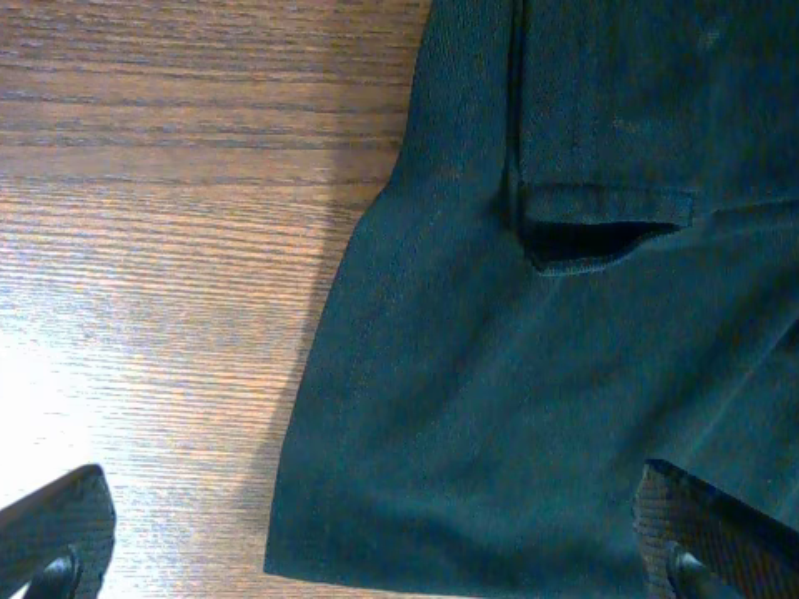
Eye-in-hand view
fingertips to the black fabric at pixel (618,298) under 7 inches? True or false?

True

